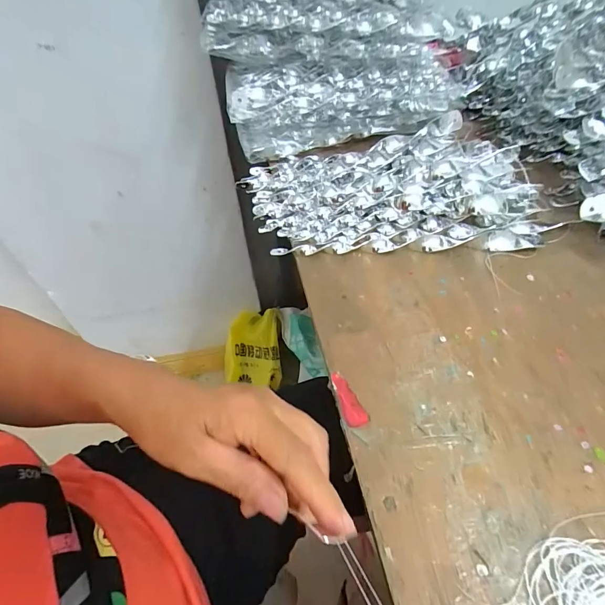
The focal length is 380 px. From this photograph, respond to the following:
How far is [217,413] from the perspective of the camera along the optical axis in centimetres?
20.9

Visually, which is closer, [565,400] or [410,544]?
[410,544]

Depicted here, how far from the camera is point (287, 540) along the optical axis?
40.9 cm

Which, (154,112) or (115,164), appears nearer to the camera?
(154,112)

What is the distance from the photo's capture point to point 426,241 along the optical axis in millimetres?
403

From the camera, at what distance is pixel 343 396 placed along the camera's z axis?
0.305m

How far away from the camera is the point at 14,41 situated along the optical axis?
0.504 metres

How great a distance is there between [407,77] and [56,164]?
583mm

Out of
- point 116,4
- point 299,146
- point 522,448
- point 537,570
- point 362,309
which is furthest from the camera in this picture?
point 299,146

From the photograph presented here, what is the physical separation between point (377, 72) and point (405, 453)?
1.588ft

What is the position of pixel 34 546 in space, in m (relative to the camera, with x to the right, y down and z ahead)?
(-0.144, 0.131, 0.202)

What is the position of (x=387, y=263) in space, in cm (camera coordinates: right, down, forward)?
(9.1, -4.1, 40.1)

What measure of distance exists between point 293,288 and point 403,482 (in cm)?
68.3

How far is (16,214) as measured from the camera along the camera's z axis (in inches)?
27.14

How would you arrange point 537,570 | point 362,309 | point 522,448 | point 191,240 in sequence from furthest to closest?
point 191,240, point 362,309, point 522,448, point 537,570

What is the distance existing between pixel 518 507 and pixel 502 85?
602mm

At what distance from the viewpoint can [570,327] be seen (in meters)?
0.344

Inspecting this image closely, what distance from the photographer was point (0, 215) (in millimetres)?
682

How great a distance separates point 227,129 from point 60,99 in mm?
248

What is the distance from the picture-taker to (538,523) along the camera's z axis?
0.242 m

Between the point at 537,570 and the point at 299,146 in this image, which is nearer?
the point at 537,570

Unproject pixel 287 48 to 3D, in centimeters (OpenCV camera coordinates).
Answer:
(-2.0, -32.4, 47.9)

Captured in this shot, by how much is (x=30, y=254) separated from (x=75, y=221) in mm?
119
